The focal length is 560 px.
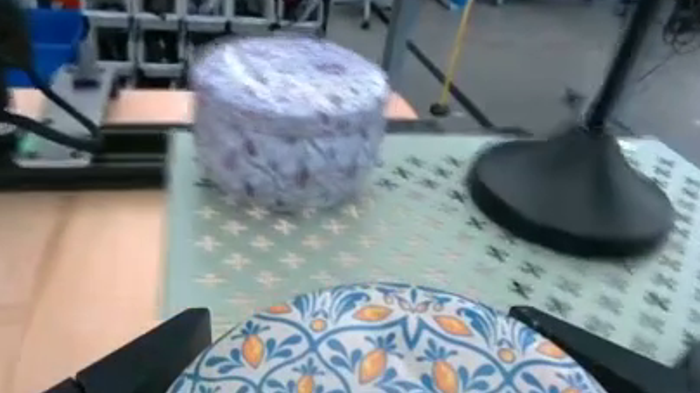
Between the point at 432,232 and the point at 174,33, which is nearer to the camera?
the point at 432,232

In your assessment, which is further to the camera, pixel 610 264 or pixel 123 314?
pixel 123 314

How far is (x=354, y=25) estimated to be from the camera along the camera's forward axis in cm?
351.5

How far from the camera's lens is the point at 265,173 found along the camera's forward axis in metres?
0.164

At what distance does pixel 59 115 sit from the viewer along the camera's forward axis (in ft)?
1.411

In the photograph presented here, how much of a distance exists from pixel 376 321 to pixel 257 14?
2.071 m

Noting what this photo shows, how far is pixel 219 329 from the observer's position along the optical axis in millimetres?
132

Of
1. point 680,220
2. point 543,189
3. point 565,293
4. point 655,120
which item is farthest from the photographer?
point 655,120

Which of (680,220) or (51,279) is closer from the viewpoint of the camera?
(680,220)

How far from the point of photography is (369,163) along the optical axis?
0.181 metres

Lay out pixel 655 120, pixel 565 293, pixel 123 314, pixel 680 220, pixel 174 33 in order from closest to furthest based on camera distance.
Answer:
pixel 565 293 → pixel 680 220 → pixel 123 314 → pixel 174 33 → pixel 655 120

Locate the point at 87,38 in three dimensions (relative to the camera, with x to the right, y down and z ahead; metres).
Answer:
(-0.909, -0.545, 1.896)

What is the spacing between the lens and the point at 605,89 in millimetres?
188

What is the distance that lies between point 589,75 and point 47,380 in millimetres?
3493

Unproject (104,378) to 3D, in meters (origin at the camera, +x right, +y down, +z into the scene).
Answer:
(-0.033, 0.024, 0.070)

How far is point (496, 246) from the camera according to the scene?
178mm

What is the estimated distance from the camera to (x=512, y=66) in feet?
10.786

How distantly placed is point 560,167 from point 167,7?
1.939m

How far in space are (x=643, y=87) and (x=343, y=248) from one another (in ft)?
11.817

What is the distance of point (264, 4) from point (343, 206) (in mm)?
1965

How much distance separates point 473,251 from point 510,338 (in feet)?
0.308

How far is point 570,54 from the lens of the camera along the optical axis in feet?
11.928

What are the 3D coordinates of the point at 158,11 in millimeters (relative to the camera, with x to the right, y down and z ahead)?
(-650, -625, 1883)
